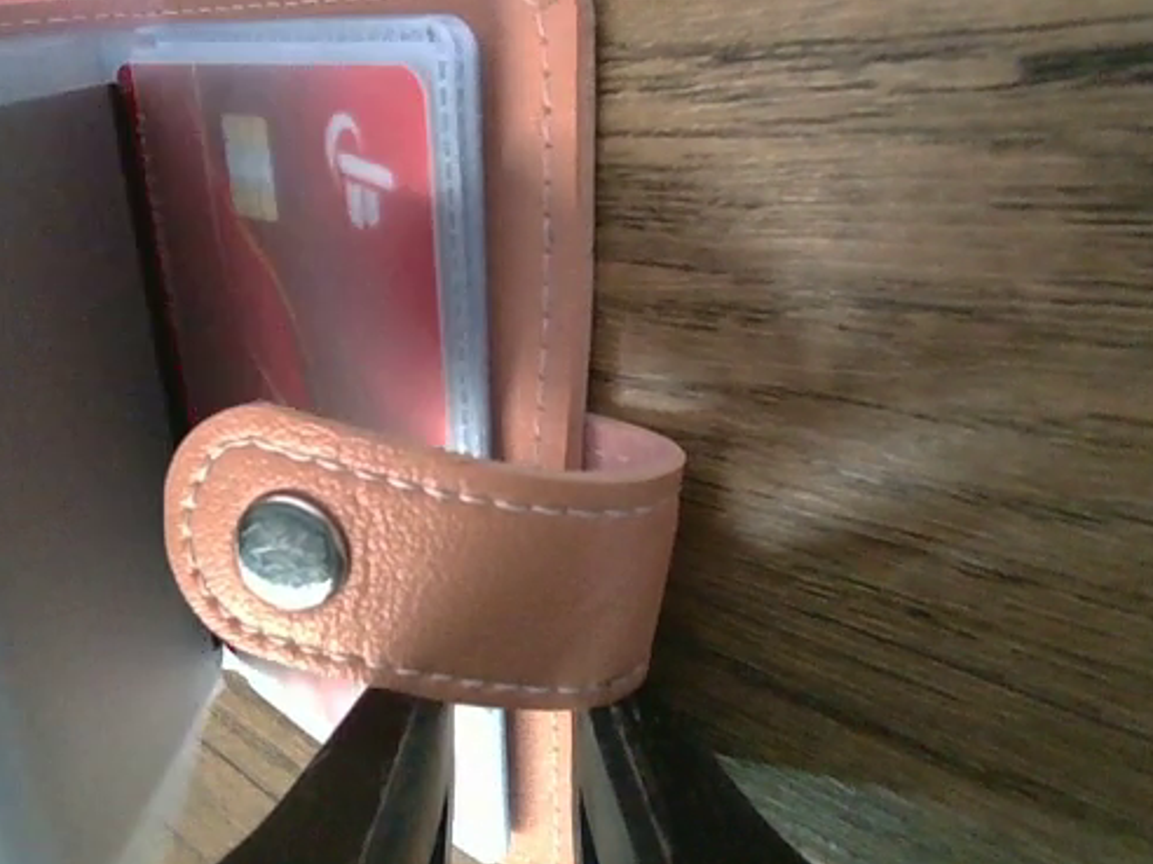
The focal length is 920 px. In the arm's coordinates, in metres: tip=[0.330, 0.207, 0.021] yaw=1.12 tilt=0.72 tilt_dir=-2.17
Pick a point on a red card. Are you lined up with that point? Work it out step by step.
Red card: at (303, 230)
Where the gripper would land if it went straight down: (512, 699)
Offset right in the image ≈ -0.022 m
Offset up in the image ≈ 0.047 m
Image right, in the arm's axes = (cos(yaw), sin(yaw)) = (cos(1.12), sin(1.12)) = (0.436, 0.900)
Image up, in the arm's axes = (-sin(yaw), cos(yaw)) = (-0.900, 0.436)
Move = offset right · image right + offset up · image up = -0.022 · (0.436, 0.900) + 0.047 · (-0.900, 0.436) = (-0.052, 0.001) m
New position = tip + move = (0.330, 0.207) + (-0.052, 0.001) = (0.278, 0.208) m
Distance to move = √((-0.052)² + 0.001²) = 0.052 m
Lined up (within 0.02 m)? 0.052 ≥ 0.02, so no
